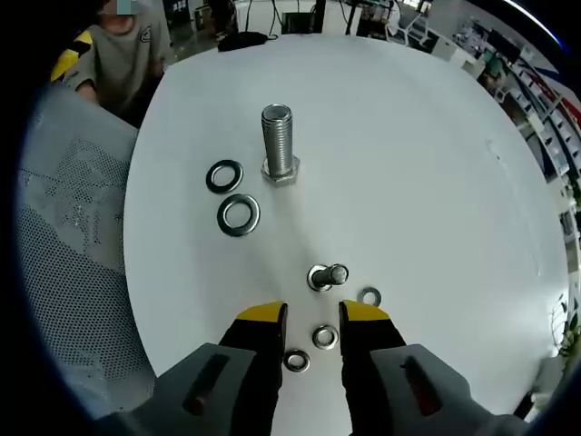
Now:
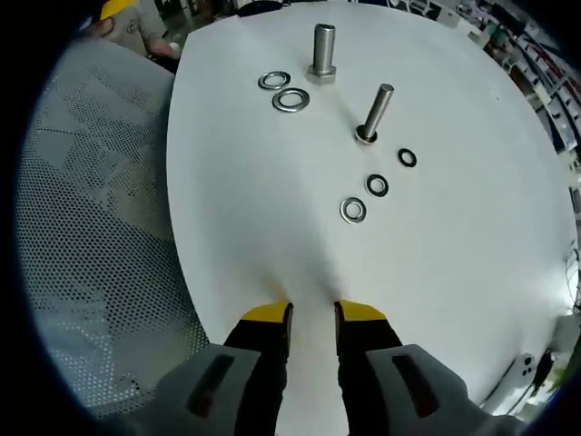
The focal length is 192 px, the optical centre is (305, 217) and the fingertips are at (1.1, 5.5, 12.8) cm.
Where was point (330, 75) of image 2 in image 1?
[290, 176]
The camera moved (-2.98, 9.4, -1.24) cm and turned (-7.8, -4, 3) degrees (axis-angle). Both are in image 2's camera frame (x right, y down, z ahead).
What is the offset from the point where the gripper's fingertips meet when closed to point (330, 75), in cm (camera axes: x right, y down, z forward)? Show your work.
In image 1: (290, 176)
Lens distortion: too large to triangulate
Estimated depth ~ 15.8 cm
Right of the camera ~ 2.6 cm
Down from the camera ~ -14.7 cm
From the fingertips = (right, down, depth) - fingertips = (2.6, -14.7, 15.8) - (1.1, 5.5, 12.8) = (1.5, -20.2, 3.0) cm
Between the fingers? no
